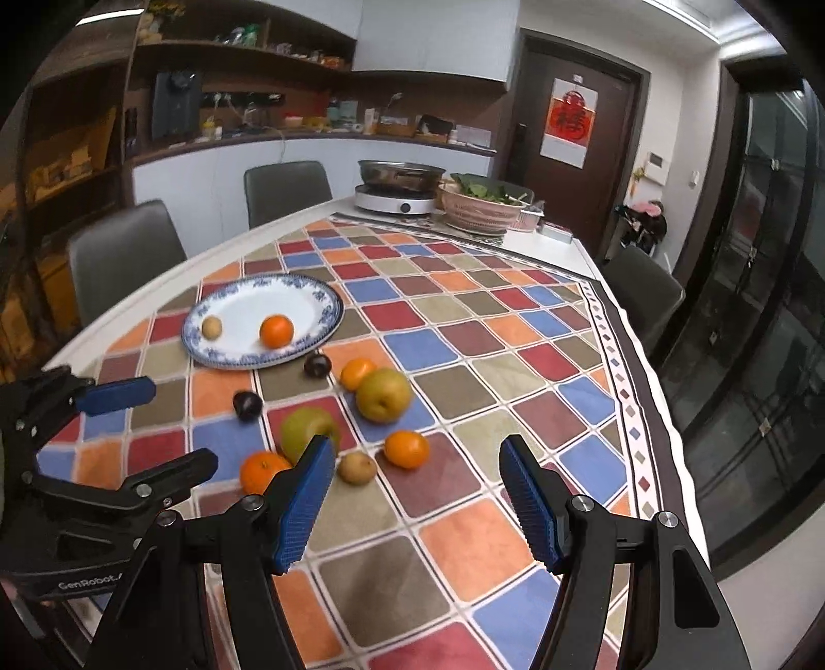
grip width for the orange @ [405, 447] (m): 0.035
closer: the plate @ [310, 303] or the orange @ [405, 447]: orange
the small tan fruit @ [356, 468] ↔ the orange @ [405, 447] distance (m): 0.041
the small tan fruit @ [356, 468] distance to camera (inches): 8.6
